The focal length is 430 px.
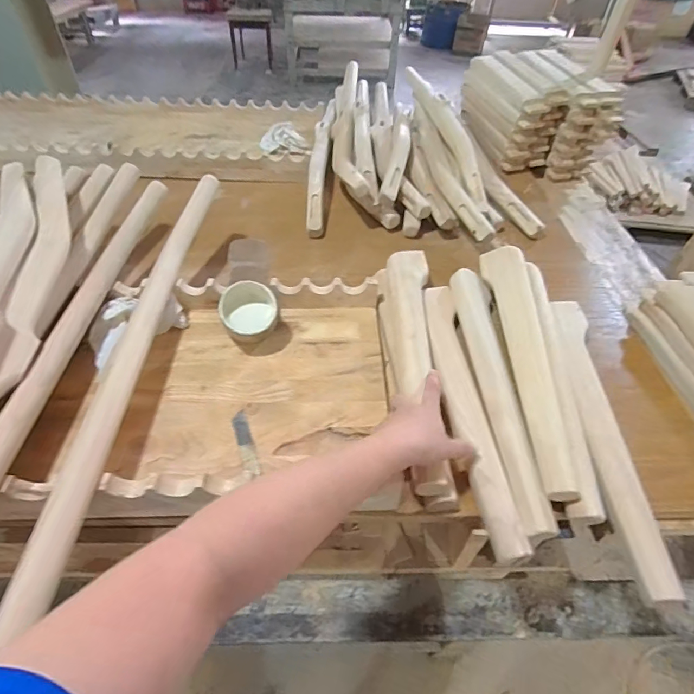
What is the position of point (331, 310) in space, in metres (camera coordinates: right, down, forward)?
(-0.025, -0.059, 0.700)

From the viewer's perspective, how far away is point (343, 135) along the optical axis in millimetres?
1039

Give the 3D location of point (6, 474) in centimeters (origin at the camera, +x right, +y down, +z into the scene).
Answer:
(-35.5, 13.3, 45.0)

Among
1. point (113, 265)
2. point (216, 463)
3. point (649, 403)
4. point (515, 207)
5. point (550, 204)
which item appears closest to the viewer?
point (216, 463)

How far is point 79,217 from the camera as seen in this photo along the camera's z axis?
2.407 ft

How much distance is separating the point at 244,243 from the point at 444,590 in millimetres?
597

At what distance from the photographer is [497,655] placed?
1140 mm

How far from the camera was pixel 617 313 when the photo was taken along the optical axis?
71.4cm

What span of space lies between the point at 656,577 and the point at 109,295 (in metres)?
0.768

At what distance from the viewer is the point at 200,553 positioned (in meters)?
0.252

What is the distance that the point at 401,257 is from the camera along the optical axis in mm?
733

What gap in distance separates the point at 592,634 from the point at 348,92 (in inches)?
53.03

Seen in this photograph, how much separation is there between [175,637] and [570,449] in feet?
1.464

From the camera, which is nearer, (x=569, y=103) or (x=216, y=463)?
(x=216, y=463)

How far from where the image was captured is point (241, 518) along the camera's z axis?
0.281 meters

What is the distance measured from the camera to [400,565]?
2.019 ft

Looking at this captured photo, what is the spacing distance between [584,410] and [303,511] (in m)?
0.406

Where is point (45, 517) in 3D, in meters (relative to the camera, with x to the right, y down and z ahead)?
(-0.282, 0.159, 0.404)

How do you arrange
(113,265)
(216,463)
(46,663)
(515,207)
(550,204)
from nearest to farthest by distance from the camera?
(46,663)
(216,463)
(113,265)
(515,207)
(550,204)

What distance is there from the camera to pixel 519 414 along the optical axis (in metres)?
0.540

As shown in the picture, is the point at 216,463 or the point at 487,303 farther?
the point at 487,303

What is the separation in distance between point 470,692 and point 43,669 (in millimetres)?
1265

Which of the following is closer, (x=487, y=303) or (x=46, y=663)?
(x=46, y=663)
